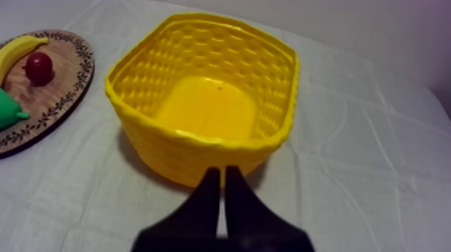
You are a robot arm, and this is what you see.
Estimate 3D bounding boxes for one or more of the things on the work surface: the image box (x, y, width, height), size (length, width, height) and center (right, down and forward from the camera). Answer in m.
yellow plastic basket: [105, 13, 194, 173], [0.223, 0.181, 0.108], [-0.022, -0.036, 0.313] m

